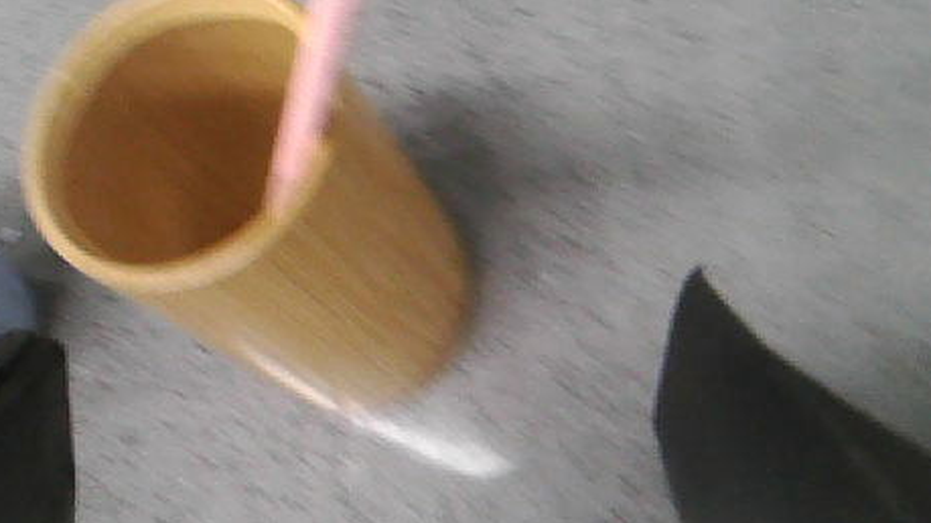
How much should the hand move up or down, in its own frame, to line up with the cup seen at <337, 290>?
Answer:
down 5.6 centimeters
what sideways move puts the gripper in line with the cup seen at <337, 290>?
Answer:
left 0.4 centimeters
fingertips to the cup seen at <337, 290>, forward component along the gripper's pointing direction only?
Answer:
12.1 centimeters
